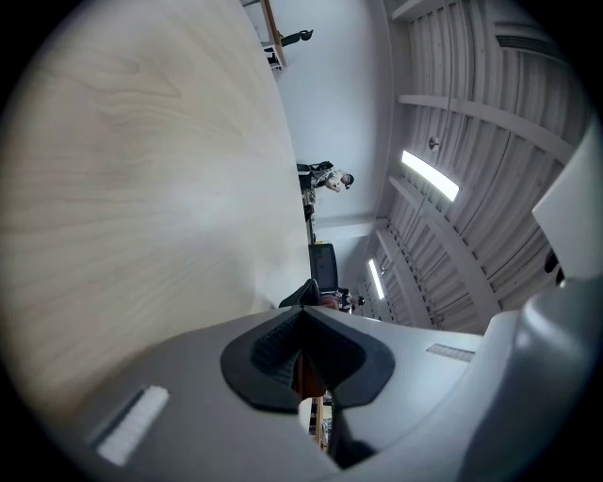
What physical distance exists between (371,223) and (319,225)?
1.541m

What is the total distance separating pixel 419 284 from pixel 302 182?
336.9 cm

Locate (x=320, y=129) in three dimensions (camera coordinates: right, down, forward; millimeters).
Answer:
(382, -2138, 2369)

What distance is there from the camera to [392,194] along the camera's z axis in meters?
3.329

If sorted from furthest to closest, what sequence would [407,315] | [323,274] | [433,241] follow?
[407,315], [433,241], [323,274]

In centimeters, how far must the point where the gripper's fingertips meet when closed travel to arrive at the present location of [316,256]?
131.0

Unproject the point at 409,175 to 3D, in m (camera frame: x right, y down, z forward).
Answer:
(2.423, -1.416, 2.588)

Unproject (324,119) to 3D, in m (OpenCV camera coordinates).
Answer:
(0.442, -2.274, 2.216)

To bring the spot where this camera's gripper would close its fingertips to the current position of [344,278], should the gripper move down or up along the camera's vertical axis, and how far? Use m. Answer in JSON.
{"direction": "down", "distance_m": 1.358}

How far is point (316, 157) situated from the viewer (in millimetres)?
2797

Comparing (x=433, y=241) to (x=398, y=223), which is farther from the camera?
(x=398, y=223)

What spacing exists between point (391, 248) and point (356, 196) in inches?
66.97

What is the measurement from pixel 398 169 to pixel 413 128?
1.021 meters

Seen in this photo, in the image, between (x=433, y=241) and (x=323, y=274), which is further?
(x=433, y=241)

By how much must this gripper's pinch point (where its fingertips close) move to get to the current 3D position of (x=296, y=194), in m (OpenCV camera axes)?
(-0.028, -0.233, 0.453)

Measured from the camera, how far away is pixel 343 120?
222.4 centimetres

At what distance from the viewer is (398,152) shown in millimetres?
2541

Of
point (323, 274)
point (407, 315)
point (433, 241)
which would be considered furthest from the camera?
point (407, 315)

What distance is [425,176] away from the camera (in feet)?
4.958

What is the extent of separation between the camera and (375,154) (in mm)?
2670

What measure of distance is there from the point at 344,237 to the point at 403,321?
2988mm

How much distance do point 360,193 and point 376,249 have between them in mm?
2201

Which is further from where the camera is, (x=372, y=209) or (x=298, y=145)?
(x=372, y=209)

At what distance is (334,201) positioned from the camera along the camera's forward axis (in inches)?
142.65

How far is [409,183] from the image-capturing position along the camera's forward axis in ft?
8.535

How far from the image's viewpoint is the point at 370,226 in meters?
4.008
